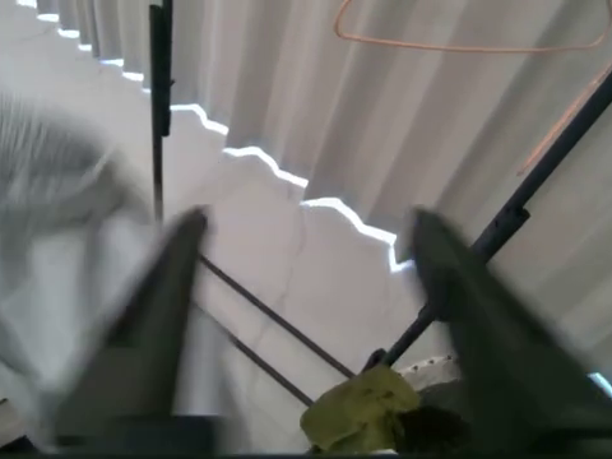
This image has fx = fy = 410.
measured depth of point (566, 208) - 1.1 m
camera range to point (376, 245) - 1.5 m
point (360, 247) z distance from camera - 1.5 m
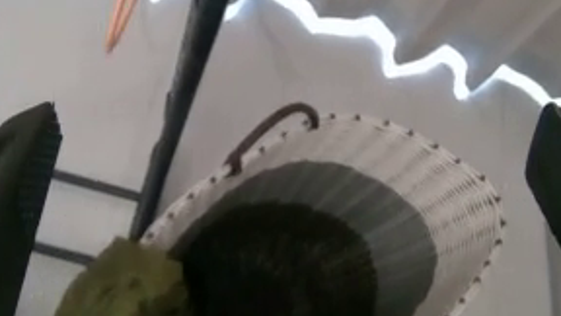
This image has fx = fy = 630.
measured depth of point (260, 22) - 1.4 m
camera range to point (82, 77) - 1.3 m
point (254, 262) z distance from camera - 1.2 m
